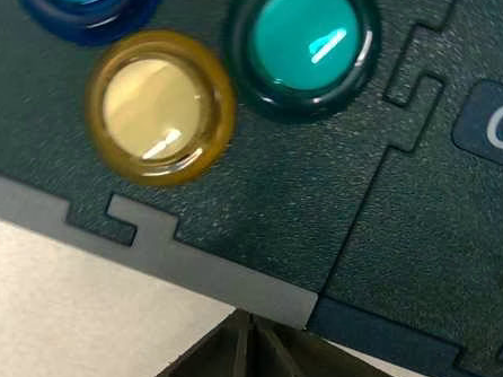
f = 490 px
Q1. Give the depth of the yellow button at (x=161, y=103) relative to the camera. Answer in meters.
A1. 0.104

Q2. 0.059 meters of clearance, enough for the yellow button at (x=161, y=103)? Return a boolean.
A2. true

